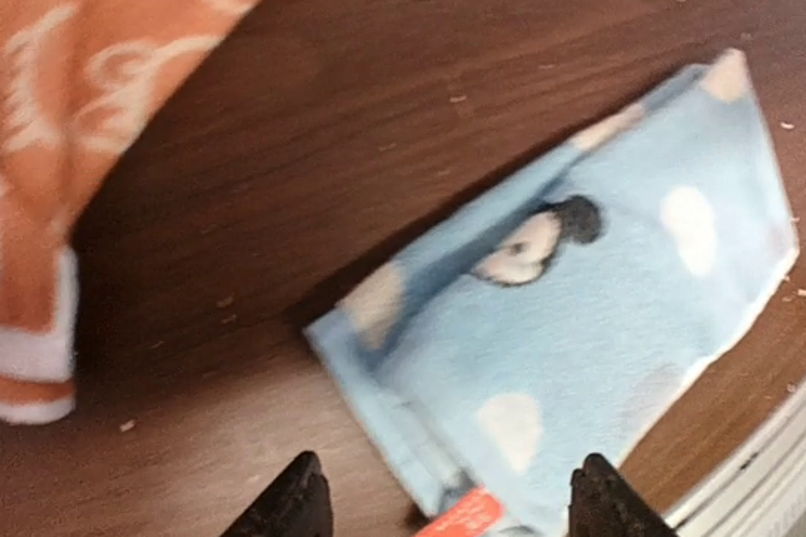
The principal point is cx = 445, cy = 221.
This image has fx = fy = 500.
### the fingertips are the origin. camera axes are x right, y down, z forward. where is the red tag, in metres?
(0.011, 0.056, 0.073)

